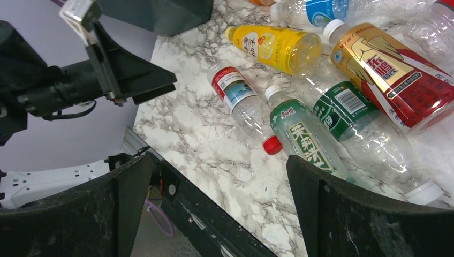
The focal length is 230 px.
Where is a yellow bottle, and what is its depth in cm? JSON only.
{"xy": [281, 46], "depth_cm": 35.3}
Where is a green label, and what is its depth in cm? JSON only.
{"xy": [342, 105], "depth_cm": 29.0}
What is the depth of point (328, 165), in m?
0.303
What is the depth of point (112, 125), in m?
0.835
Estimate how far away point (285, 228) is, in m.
0.392
